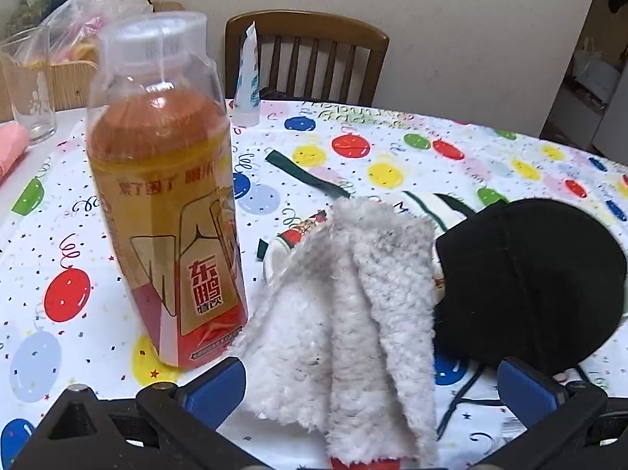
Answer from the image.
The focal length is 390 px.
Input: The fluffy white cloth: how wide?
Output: 3.6 inches.
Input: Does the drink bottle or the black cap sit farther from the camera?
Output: The black cap.
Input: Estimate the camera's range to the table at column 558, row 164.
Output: 20.8 inches.
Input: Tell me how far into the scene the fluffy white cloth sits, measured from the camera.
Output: 6.9 inches.
